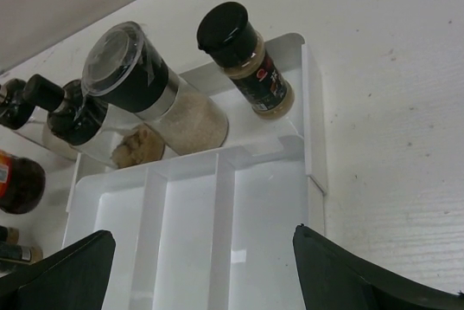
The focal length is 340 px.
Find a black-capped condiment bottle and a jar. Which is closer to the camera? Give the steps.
Black-capped condiment bottle: pixel (226, 35), depth ≈ 23.3 cm
Jar: pixel (14, 113), depth ≈ 37.8 cm
Depths: 23.3 < 37.8
Answer: black-capped condiment bottle
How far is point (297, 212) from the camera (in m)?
0.272
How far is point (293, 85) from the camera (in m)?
0.316
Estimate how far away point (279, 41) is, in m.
0.294
